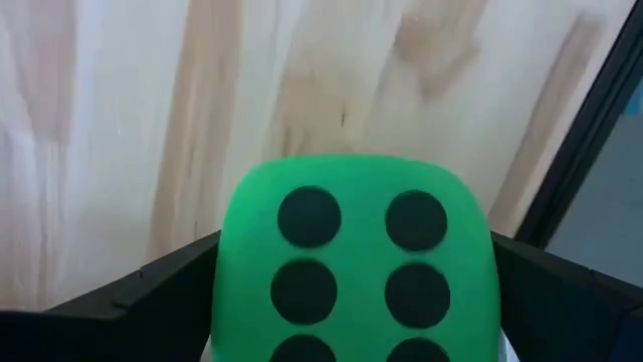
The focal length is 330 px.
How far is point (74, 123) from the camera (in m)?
0.152
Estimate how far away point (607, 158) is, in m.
0.162
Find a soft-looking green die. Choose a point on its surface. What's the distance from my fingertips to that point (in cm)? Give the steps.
Where the fingertips would meet: at (354, 241), depth ≈ 11.0 cm
Soft-looking green die: at (356, 282), depth ≈ 8.3 cm
Forward = object depth − fingertip depth = 8.3 − 11.0 = -2.7 cm
Right of the fingertips ≈ -0.2 cm
Down from the fingertips ≈ 0.6 cm
Distance = √(forward² + right² + down²) = √((-2.7)² + (-0.2)² + 0.6²) = 2.8 cm
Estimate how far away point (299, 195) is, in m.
0.082
